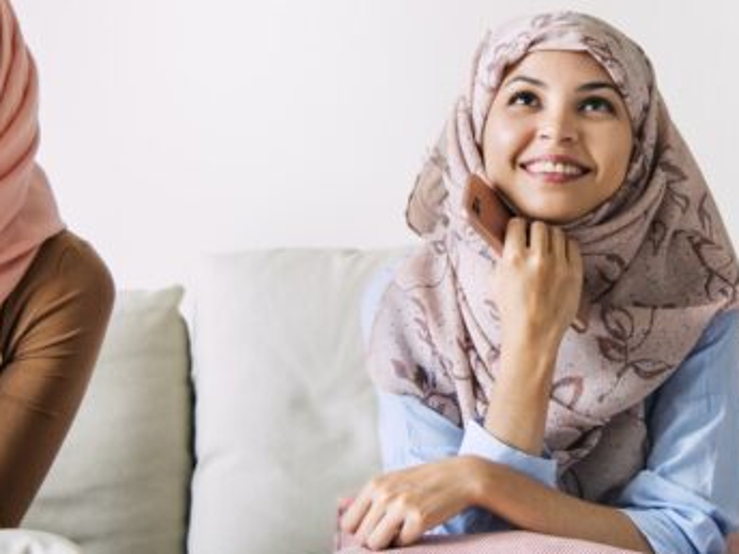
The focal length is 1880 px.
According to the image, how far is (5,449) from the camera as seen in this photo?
2038 mm

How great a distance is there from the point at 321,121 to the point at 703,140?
0.56 meters

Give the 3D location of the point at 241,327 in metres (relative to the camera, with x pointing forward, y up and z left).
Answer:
(2.44, -0.06, 0.16)

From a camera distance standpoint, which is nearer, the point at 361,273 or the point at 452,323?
the point at 452,323

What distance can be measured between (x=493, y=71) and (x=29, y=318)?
1.89 feet

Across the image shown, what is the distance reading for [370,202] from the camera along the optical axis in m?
2.76

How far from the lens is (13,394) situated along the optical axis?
205 cm

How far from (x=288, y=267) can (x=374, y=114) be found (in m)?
0.38

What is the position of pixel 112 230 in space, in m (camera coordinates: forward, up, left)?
(2.79, 0.07, 0.37)

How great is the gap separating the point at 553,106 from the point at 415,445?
398 millimetres

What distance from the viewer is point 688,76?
2720 millimetres

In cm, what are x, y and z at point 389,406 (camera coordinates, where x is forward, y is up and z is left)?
(211, -14, -2)

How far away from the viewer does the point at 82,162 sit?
9.14 ft

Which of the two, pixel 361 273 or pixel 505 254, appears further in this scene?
pixel 361 273

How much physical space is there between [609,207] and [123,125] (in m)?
0.96

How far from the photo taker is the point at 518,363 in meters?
1.95

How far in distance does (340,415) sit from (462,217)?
421 millimetres

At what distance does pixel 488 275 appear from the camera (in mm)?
2039

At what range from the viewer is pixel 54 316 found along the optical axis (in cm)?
209

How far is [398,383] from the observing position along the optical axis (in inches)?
81.6
